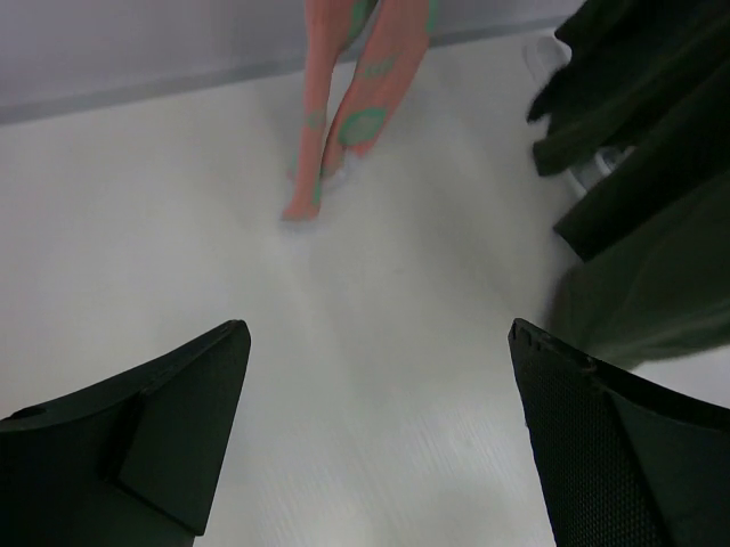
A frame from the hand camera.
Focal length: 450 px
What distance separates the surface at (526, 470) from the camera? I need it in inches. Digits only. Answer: 13.7
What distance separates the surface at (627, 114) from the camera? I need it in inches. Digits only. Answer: 14.8
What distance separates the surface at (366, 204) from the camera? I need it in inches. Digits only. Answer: 16.4
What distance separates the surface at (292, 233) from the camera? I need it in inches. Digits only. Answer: 15.3
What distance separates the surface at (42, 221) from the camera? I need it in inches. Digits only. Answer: 13.8
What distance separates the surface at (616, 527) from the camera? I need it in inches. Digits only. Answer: 3.2
